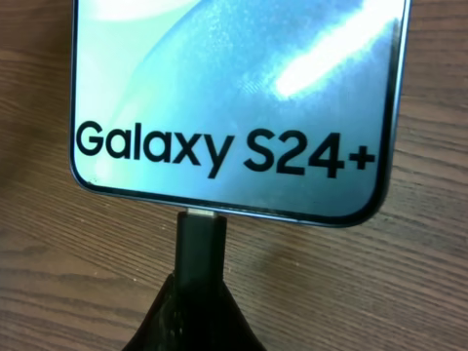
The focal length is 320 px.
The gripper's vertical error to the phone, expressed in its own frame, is 0.06 metres up.
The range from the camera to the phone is 0.07 metres.
